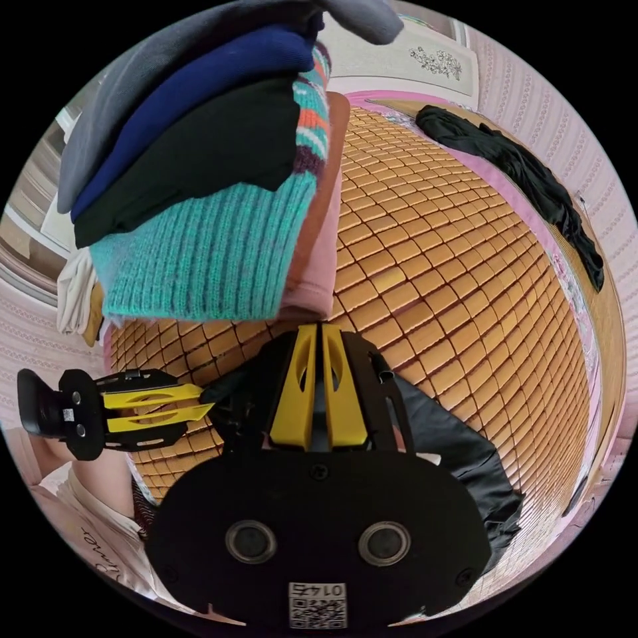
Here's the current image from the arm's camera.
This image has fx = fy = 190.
Measured in 3D, the distance from the point at (x=197, y=210) to the point at (x=372, y=413) is 120 millimeters.
distance from the point at (x=292, y=399) to the point at (x=260, y=464) is roughly 29 millimeters
Measured from the camera, the point at (x=329, y=222) is 169 millimeters away.
In camera coordinates, the point at (x=413, y=286) has a depth of 175 millimeters.
The scene depth at the point at (x=372, y=413) is 64 millimeters.
The vector from the point at (x=413, y=286) to the point at (x=197, y=262) has a length of 185 millimeters.
The estimated depth of the point at (x=292, y=399) from the camera is 71 millimeters.
